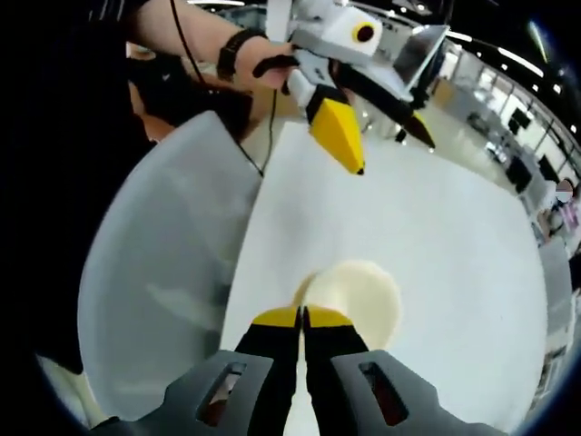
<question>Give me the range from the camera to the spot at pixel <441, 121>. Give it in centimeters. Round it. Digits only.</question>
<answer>287</answer>
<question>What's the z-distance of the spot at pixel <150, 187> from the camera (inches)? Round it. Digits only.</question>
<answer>7</answer>
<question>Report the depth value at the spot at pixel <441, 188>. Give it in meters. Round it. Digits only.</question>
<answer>0.41</answer>
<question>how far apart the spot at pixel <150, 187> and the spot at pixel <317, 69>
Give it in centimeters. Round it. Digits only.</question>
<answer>22</answer>
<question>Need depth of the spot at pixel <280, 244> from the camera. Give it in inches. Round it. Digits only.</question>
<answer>12</answer>
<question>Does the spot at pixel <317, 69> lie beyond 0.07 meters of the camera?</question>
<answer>yes</answer>
